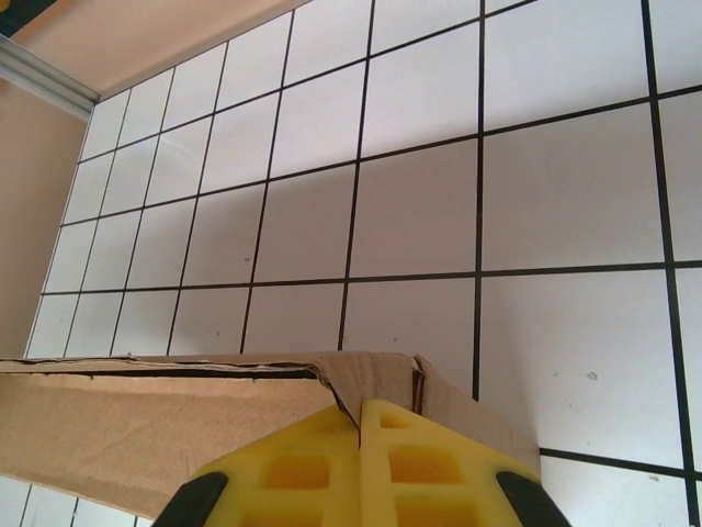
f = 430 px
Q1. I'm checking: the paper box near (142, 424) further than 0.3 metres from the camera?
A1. Nope.

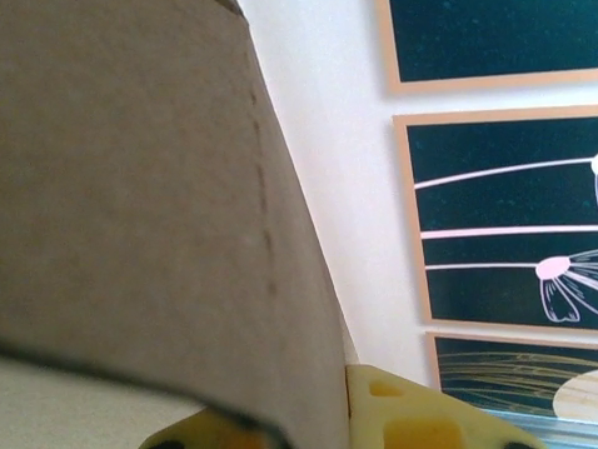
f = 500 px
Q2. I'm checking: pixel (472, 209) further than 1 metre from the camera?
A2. Nope.

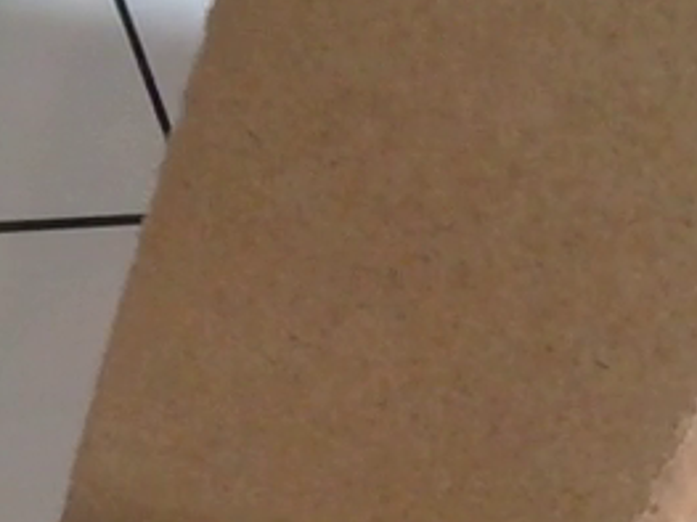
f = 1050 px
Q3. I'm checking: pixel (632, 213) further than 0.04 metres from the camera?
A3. Yep.

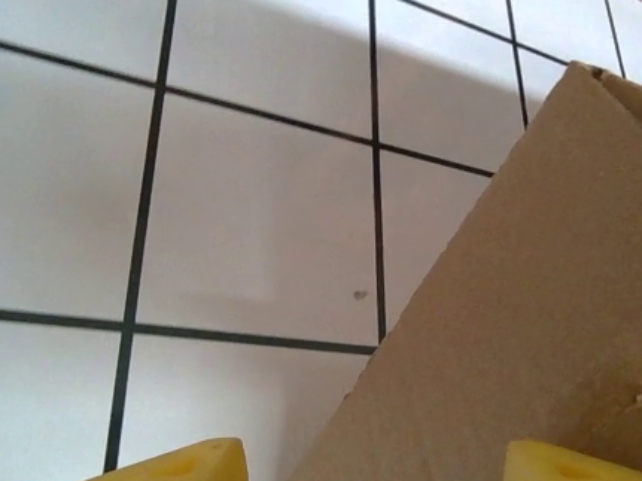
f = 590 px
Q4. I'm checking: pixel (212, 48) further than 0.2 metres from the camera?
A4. Yep.

